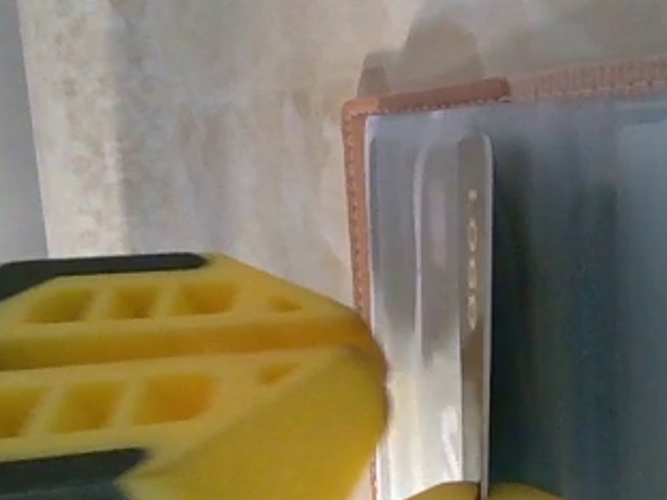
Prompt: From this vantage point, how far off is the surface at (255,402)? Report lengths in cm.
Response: about 12.0 centimetres

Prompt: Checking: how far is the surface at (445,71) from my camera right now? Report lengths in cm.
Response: about 13.8 centimetres

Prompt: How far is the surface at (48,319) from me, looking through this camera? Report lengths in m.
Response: about 0.150 metres

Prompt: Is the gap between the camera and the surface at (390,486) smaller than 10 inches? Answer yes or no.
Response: yes

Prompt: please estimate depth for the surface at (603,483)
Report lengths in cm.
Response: about 11.3 centimetres

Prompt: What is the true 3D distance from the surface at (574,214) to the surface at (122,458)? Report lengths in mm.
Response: about 67 millimetres

